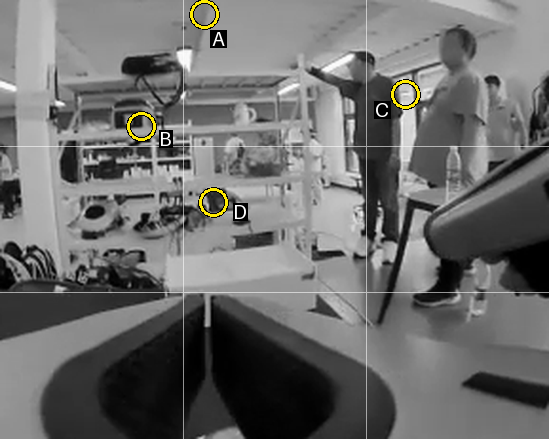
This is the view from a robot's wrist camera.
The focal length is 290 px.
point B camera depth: 1.96 m
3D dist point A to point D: 2.27 m
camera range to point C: 5.61 m
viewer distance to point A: 2.74 m
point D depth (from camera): 3.17 m
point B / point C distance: 5.62 m
